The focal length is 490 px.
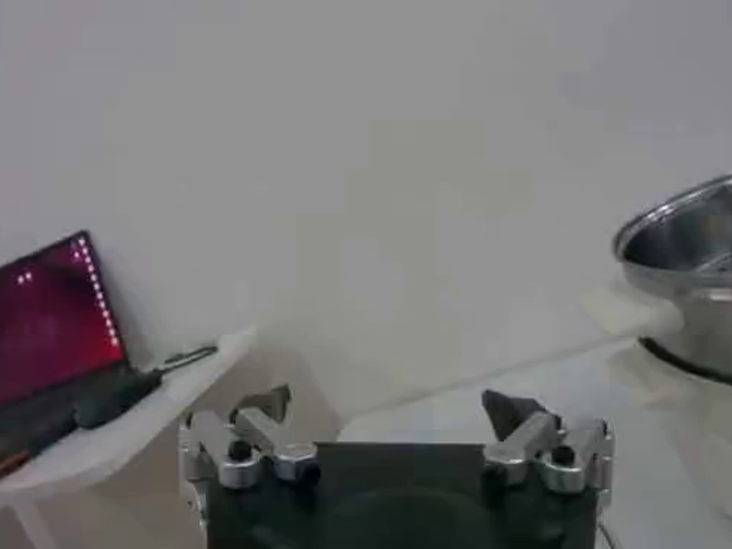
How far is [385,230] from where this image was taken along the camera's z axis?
0.76 metres

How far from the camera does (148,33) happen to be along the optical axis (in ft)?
2.54

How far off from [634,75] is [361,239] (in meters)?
0.43

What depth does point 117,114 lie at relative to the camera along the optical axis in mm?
819

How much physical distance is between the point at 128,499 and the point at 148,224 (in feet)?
1.82

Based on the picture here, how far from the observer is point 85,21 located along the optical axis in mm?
795

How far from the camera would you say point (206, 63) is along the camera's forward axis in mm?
763

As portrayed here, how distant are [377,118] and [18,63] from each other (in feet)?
2.11

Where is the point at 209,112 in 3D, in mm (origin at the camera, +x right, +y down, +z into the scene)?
(-249, -257, 780)

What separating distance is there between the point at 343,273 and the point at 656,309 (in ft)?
1.70

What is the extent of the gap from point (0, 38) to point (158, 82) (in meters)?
0.31

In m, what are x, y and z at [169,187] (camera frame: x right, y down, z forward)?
(-0.332, -0.147, 0.826)

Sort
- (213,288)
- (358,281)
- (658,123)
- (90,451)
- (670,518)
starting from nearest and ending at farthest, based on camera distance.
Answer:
(670,518), (90,451), (658,123), (358,281), (213,288)

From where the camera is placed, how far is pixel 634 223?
43.9 centimetres

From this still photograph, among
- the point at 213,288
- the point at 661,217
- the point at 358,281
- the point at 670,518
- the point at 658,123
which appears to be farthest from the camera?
the point at 213,288

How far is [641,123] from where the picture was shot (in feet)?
2.09

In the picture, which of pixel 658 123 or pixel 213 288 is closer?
pixel 658 123

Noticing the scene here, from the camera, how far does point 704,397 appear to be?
12.80 inches

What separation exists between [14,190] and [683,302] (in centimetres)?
105.0

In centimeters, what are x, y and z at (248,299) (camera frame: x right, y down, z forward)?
(-20.1, 4.2, 83.8)

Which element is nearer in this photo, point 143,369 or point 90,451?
point 90,451

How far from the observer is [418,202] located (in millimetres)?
734

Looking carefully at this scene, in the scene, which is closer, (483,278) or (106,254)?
(483,278)
